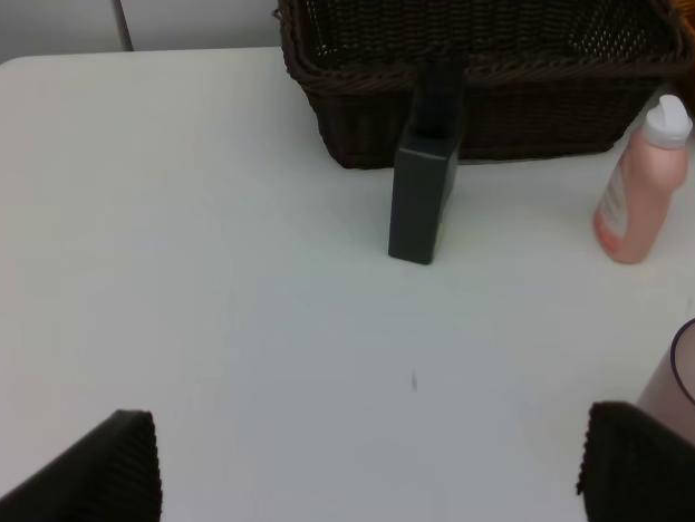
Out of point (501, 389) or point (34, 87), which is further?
point (34, 87)

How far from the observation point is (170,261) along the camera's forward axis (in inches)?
19.09

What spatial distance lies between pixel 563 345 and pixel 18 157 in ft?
1.450

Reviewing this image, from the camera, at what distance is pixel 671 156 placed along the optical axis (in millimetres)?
416

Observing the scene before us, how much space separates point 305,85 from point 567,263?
225 mm

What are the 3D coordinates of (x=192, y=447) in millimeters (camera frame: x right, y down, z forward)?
(-90, 108, 395)

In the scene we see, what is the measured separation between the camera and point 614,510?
0.342 ft

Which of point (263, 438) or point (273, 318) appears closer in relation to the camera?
point (263, 438)

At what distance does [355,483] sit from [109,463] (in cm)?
30.5

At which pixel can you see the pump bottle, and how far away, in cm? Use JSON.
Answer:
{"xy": [423, 196], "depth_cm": 43.1}

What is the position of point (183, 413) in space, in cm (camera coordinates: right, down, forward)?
(-9.8, 9.1, 40.9)

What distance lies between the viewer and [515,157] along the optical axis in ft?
1.829

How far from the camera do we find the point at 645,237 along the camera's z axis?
466mm

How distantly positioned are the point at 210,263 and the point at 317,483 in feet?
0.586

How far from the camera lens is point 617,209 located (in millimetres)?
470

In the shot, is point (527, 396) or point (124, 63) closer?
point (527, 396)

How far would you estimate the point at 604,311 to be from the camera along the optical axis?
0.463 m

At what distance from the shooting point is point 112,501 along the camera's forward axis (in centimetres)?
9.6
